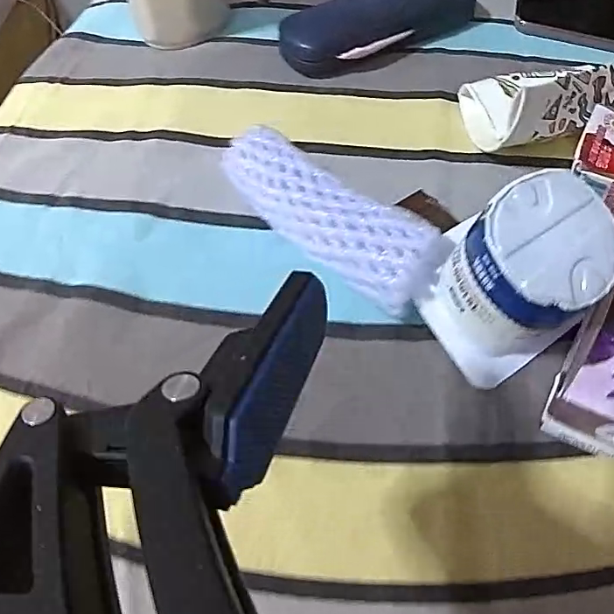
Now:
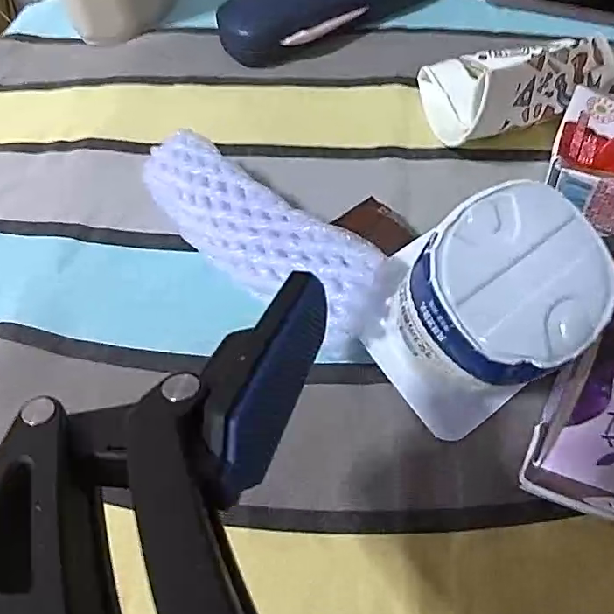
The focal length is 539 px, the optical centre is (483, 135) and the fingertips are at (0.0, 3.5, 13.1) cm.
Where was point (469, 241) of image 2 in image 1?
[514, 211]
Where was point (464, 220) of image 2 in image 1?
[511, 196]
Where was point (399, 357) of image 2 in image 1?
[445, 316]
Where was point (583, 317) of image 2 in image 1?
[599, 274]
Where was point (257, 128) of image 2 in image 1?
[317, 129]
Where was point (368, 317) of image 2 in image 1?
[421, 282]
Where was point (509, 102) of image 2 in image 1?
[539, 116]
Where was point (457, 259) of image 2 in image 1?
[505, 224]
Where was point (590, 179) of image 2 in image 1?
[605, 181]
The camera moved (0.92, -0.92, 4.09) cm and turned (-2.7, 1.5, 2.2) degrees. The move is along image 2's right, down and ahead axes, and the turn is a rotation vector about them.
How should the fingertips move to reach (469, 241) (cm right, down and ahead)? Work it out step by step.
In image 1: (514, 211)
Lens distortion: small
Without the rotation = (514, 211) rotated by (2.7, -1.5, -2.2) degrees = (502, 184)
Disparity in y = 184 - 241 = -57 px
Pixels from centre = 184 - 135 = 49 px
Depth = (focal length · move down - pixels from centre · move ahead) / disparity = (539 · (-0.92) - 49 · 4.09) / (-57) = (-495.88 - 200.41) / (-57) = -696.29 / (-57) = 12.2 cm
Right of the camera = (x - centre x) · depth / focal length = (469 - 483) · 12.2 / 539 = -0.3 cm
Down from the camera = (y - centre y) · depth / focal length = (241 - 135) · 12.2 / 539 = 2.4 cm
From the fingertips = (right, down, depth) - fingertips = (-0.3, 2.4, 12.2) - (0.0, 3.5, 13.1) = (-0.3, -1.1, -0.9) cm
If I closed now, would that point be between the fingertips? maybe
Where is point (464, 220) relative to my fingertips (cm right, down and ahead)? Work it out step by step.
In image 1: (511, 196)
Lens distortion: small
Without the rotation = (511, 196) rotated by (2.7, -1.5, -2.2) degrees = (499, 170)
Disparity in y = 170 - 220 = -50 px
Pixels from centre = 170 - 135 = 35 px
Depth = (focal length · move down - pixels from centre · move ahead) / disparity = (539 · (-0.92) - 35 · 4.09) / (-50) = (-495.88 - 143.15) / (-50) = -639.03 / (-50) = 12.8 cm
Right of the camera = (x - centre x) · depth / focal length = (464 - 483) · 12.8 / 539 = -0.5 cm
Down from the camera = (y - centre y) · depth / focal length = (220 - 135) · 12.8 / 539 = 2.0 cm
From the fingertips = (right, down, depth) - fingertips = (-0.5, 2.0, 12.8) - (0.0, 3.5, 13.1) = (-0.5, -1.5, -0.3) cm
If I closed now, would that point be between the fingertips? maybe
